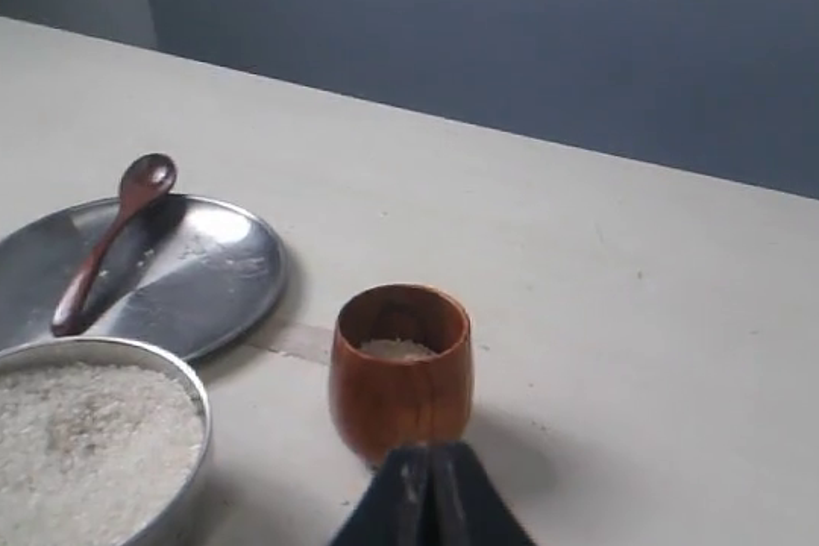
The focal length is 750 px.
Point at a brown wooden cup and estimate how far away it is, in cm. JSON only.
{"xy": [389, 402], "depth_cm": 34.5}
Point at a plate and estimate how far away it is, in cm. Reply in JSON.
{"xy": [193, 273], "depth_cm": 52.0}
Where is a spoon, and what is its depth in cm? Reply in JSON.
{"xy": [146, 179], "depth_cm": 56.5}
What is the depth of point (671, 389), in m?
0.45
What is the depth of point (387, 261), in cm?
54.5
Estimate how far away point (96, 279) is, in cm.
51.0
